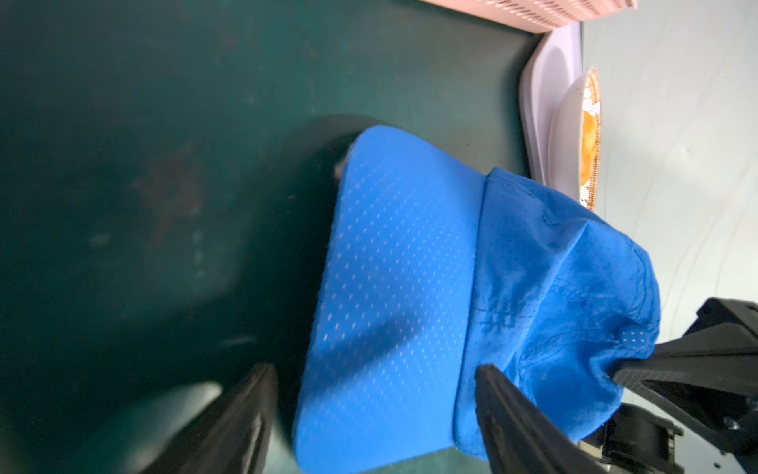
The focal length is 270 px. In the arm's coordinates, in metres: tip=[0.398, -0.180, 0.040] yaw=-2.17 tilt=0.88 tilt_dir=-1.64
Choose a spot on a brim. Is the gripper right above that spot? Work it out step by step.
Brim: pixel (388, 338)
Where the gripper would land: (374, 379)
Offset right in the image: about 0.003 m
Offset up in the image: about 0.014 m
Image right, in the arm's axes = (cos(yaw), sin(yaw)) = (cos(-2.17), sin(-2.17)) = (-0.564, -0.826)
Image up, in the arm's axes = (-sin(yaw), cos(yaw)) = (0.826, -0.564)
Move = offset right * image right + offset up * image up = 0.003 * (-0.564, -0.826) + 0.014 * (0.826, -0.564) = (0.010, -0.010) m
New position = tip + move = (0.398, -0.180) + (0.010, -0.010) = (0.408, -0.190) m
Length of the move = sqrt(0.010^2 + (-0.010)^2) = 0.014 m
Lined up (within 0.02 m)? 0.014 < 0.02, so yes
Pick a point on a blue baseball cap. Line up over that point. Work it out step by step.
Blue baseball cap: pixel (475, 270)
Where the gripper would land: (374, 379)
Offset right in the image: about 0.053 m
Offset up in the image: about 0.030 m
Image right, in the arm's axes = (cos(yaw), sin(yaw)) = (cos(-2.17), sin(-2.17)) = (-0.564, -0.826)
Image up, in the arm's axes = (-sin(yaw), cos(yaw)) = (0.826, -0.564)
Move = offset right * image right + offset up * image up = 0.053 * (-0.564, -0.826) + 0.030 * (0.826, -0.564) = (-0.005, -0.061) m
New position = tip + move = (0.398, -0.180) + (-0.005, -0.061) = (0.393, -0.241) m
Length of the move = sqrt((-0.005)^2 + (-0.061)^2) = 0.061 m
Lined up before moving (within 0.02 m)? 0.061 >= 0.02, so no
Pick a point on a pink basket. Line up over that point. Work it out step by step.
Pink basket: pixel (548, 18)
Where the gripper would land: (374, 379)
Offset right in the image: about 0.201 m
Offset up in the image: about 0.205 m
Image right, in the arm's axes = (cos(yaw), sin(yaw)) = (cos(-2.17), sin(-2.17)) = (-0.564, -0.826)
Image up, in the arm's axes = (-sin(yaw), cos(yaw)) = (0.826, -0.564)
Move = offset right * image right + offset up * image up = 0.201 * (-0.564, -0.826) + 0.205 * (0.826, -0.564) = (0.056, -0.282) m
New position = tip + move = (0.398, -0.180) + (0.056, -0.282) = (0.454, -0.462) m
Length of the move = sqrt(0.056^2 + (-0.282)^2) = 0.288 m
Lined up before moving (within 0.02 m)? 0.288 >= 0.02, so no
